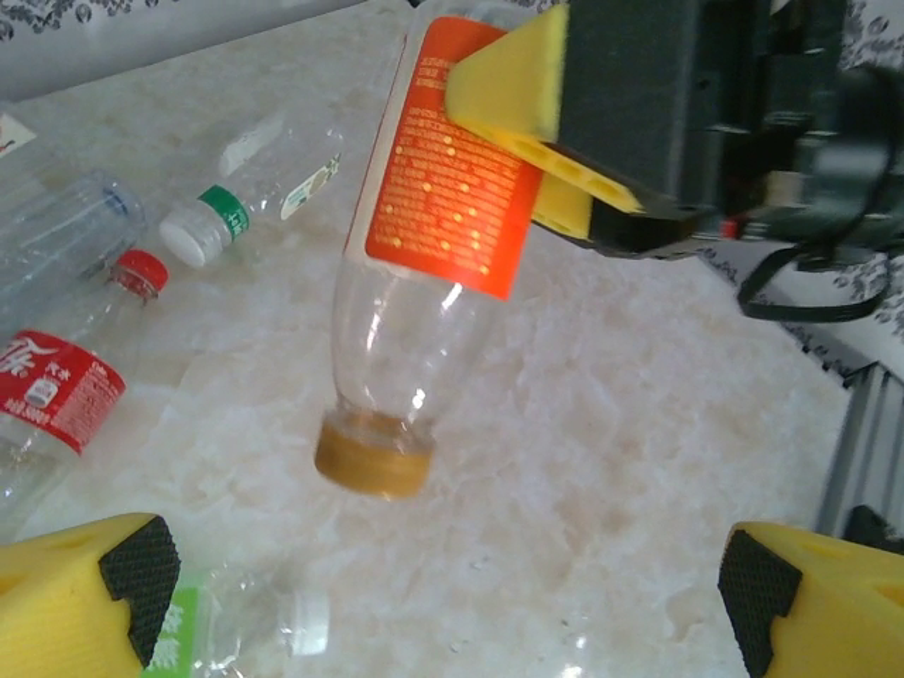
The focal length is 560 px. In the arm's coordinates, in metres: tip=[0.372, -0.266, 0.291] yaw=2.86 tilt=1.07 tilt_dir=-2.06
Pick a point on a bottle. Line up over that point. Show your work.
Bottle: pixel (441, 222)
Spot straight below the gripper: (275, 652)
Gap right in the picture ≈ 0.005 m
Gap up in the picture ≈ 0.097 m
Picture right, in the arm's axes = (cos(yaw), sin(yaw)) = (cos(2.86), sin(2.86)) = (-0.961, 0.278)
Picture up, in the arm's axes = (-sin(yaw), cos(yaw)) = (-0.278, -0.961)
Move = gap right · picture right + gap up · picture up = 0.005 · (-0.961, 0.278) + 0.097 · (-0.278, -0.961) = (-0.032, -0.092) m
Goal = tip + move = (0.372, -0.266) + (-0.032, -0.092) = (0.340, -0.358) m
Distance to move = √((-0.032)² + (-0.092)²) = 0.097 m
Already lined up (within 0.02 m)? 0.097 ≥ 0.02, so no
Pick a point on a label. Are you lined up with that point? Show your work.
Label: pixel (58, 387)
Spot straight below the gripper: (275, 652)
Gap right in the picture ≈ -0.133 m
Gap up in the picture ≈ 0.110 m
Picture right, in the arm's axes = (cos(yaw), sin(yaw)) = (cos(2.86), sin(2.86)) = (-0.961, 0.278)
Picture up, in the arm's axes = (-sin(yaw), cos(yaw)) = (-0.278, -0.961)
Move = gap right · picture right + gap up · picture up = -0.133 · (-0.961, 0.278) + 0.110 · (-0.278, -0.961) = (0.097, -0.143) m
Goal = tip + move = (0.372, -0.266) + (0.097, -0.143) = (0.469, -0.409) m
Distance to move = √(0.097² + (-0.143)²) = 0.173 m
Lined up (within 0.02 m)? 0.173 ≥ 0.02, so no
